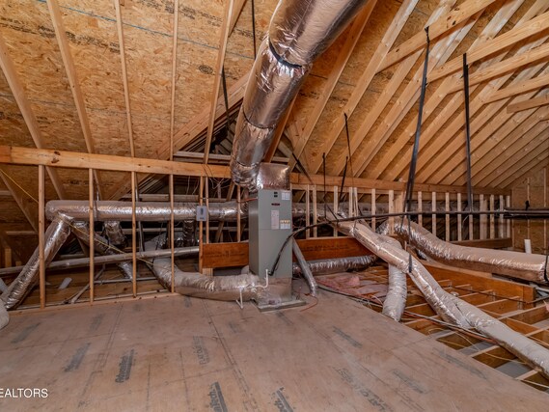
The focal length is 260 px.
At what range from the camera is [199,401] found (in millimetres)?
1423

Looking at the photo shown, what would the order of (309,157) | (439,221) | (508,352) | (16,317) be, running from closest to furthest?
(508,352) < (16,317) < (309,157) < (439,221)

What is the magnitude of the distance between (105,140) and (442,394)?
3897 mm

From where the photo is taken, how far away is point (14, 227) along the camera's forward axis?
3954 millimetres

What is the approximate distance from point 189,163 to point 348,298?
2699mm

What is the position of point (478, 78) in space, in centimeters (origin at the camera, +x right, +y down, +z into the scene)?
(236, -148, 301)

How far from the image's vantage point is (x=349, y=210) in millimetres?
4595

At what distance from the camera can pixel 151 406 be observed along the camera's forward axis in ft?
4.54

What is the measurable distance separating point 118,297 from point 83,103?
7.43ft

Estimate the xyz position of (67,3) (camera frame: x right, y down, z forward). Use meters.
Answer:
(-1.67, -1.63, 2.03)

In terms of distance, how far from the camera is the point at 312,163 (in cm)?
426

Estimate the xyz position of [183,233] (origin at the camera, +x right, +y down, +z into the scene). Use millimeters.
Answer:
(-1665, 495, 4646)

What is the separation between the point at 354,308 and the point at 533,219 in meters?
6.08

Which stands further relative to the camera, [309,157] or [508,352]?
[309,157]

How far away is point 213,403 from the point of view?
141 centimetres

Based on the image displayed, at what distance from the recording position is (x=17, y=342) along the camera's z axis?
2098 millimetres

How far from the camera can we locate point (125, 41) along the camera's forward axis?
7.66ft

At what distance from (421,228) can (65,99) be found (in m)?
4.95

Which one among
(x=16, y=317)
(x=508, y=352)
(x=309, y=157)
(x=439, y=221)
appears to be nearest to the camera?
(x=508, y=352)

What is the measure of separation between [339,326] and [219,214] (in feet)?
7.49

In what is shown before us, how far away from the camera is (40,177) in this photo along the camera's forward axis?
2.74 metres

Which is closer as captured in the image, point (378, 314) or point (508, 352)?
point (508, 352)
